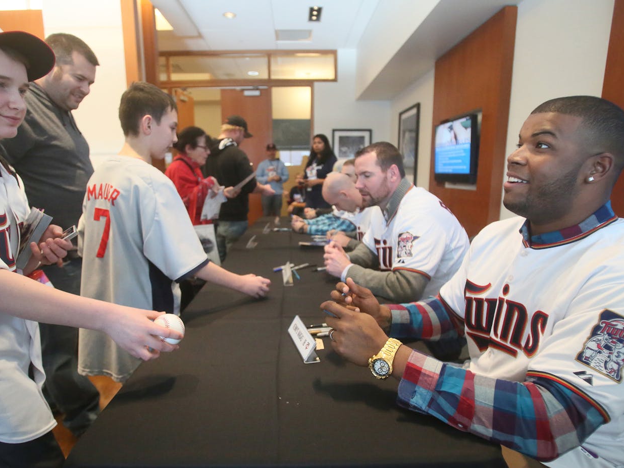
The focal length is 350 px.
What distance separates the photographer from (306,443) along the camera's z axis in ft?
2.02

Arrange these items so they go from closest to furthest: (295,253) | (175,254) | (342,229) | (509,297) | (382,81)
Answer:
(509,297) < (175,254) < (295,253) < (342,229) < (382,81)

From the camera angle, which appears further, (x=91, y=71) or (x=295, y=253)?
(x=295, y=253)

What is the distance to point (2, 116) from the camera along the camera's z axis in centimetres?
76

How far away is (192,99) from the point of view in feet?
21.1

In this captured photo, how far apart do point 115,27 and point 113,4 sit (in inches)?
6.9

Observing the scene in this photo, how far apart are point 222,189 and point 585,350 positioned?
242 centimetres

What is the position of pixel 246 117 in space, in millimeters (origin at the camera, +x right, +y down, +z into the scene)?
(-1179, -2069, 6167)

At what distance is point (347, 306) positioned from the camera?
1030 mm

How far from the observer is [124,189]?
117 cm

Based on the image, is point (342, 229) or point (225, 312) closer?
point (225, 312)

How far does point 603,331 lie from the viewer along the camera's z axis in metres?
0.62

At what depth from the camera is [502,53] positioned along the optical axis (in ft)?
8.28

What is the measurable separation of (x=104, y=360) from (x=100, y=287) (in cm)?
28

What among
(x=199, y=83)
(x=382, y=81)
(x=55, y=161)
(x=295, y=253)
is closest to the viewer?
(x=55, y=161)

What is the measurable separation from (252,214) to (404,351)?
6.04 m

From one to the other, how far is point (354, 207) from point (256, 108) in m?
4.14

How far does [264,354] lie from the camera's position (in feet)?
3.03

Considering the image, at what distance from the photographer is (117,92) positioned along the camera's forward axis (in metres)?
2.99

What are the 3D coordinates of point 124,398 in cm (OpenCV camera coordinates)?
(-40, 35, 73)

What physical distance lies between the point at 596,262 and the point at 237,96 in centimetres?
625

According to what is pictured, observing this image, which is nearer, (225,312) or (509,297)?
(509,297)

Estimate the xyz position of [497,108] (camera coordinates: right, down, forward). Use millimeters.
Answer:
(1355, -919, 2597)
